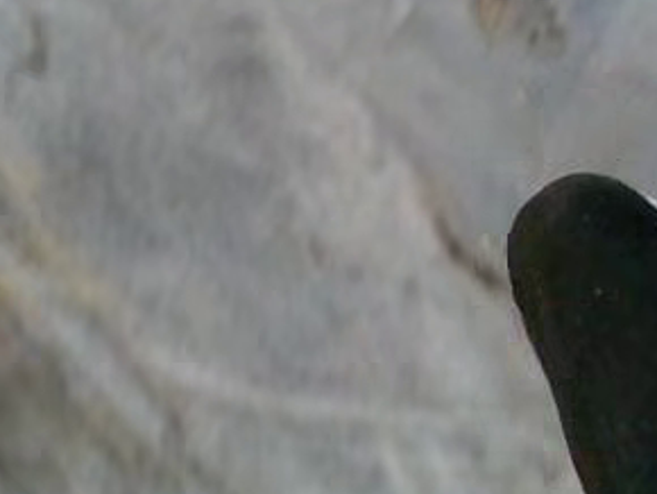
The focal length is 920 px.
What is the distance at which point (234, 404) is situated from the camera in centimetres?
72.2

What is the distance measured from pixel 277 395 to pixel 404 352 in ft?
0.385

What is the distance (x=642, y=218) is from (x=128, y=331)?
25.59 inches

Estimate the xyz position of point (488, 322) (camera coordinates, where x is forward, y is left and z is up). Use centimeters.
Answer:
(82.1, -13.4, -6.5)

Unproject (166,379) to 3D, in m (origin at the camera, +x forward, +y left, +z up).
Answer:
(0.710, 0.127, -0.104)

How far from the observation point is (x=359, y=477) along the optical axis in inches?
29.19

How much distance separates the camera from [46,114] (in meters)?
0.735

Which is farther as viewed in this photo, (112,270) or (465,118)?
(465,118)

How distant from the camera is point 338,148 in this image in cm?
81.7

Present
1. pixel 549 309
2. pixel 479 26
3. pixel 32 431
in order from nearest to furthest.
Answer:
pixel 549 309
pixel 32 431
pixel 479 26

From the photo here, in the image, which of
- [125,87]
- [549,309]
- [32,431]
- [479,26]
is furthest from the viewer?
[479,26]

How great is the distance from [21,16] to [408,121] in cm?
36.1

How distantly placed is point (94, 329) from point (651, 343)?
0.657 metres

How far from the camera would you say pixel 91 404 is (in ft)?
2.248

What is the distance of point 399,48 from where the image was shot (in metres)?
0.869

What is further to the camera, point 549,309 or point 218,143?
point 218,143

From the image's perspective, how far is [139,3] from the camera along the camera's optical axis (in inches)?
31.22

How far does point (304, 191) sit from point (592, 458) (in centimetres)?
70.8

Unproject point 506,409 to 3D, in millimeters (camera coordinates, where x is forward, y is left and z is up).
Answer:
(804, -145, -135)

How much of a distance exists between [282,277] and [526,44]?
358 millimetres

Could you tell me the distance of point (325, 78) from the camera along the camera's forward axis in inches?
32.78

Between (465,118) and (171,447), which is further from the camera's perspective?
(465,118)

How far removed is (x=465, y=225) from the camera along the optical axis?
2.760 ft
